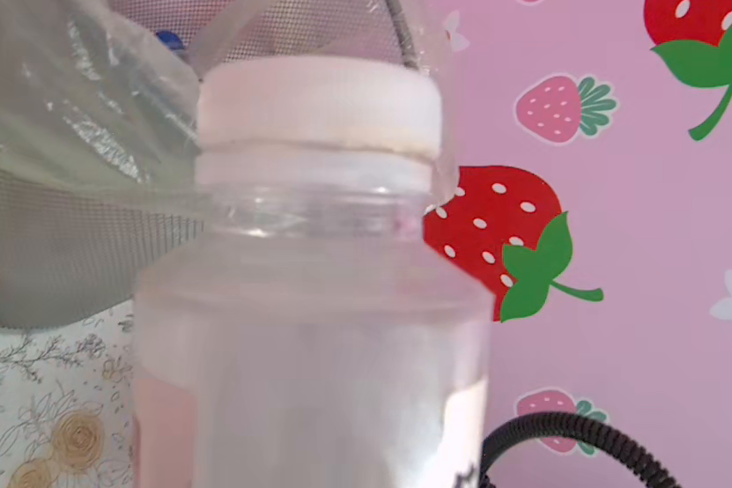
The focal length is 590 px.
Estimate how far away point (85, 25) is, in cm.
18.2
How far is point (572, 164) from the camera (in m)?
0.614
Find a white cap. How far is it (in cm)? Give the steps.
Pixel: (299, 99)
Opposite edges: (199, 99), (441, 119)
Size in pixels = √((441 - 199)² + (119 - 99)²) = 243 px
True size ≈ 3.5 cm
Depth = focal length · true size / size in pixels = 590 · 3.5 / 243 = 8.5 cm
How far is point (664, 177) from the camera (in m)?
0.563
